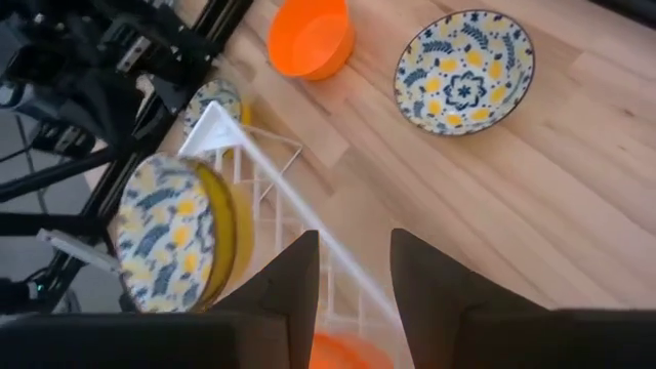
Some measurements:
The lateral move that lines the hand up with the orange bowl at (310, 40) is 33 mm to the left.
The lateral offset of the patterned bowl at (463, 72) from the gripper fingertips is 134 mm to the right.
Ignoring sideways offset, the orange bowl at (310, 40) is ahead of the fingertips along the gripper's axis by 405 mm.
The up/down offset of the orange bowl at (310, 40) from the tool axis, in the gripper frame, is 85 mm up.
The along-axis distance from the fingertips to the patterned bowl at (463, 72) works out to 271 mm.
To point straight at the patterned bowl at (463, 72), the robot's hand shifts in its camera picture up.
